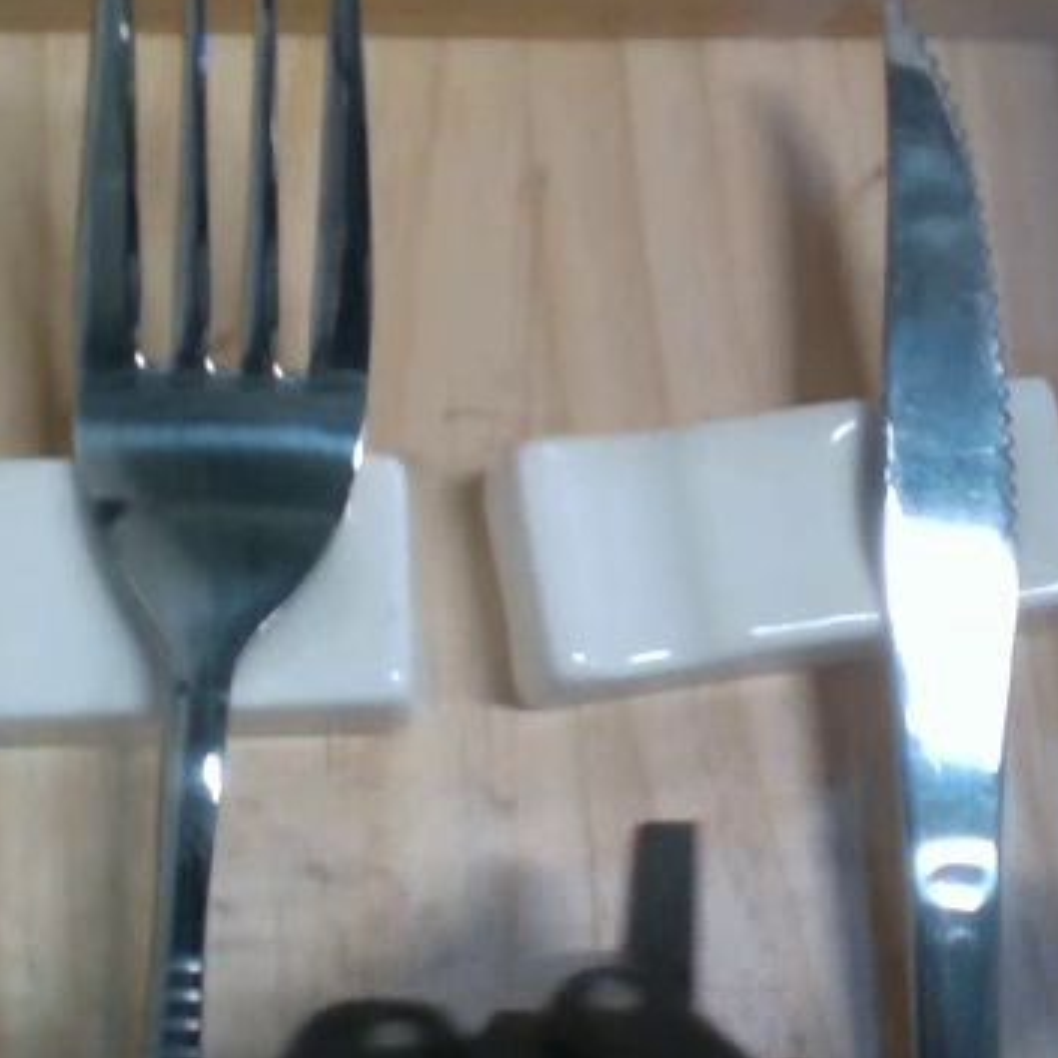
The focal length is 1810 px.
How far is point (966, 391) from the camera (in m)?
0.236
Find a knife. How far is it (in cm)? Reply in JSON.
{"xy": [945, 385], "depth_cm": 23.6}
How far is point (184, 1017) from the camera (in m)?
0.205
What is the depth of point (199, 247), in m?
0.209
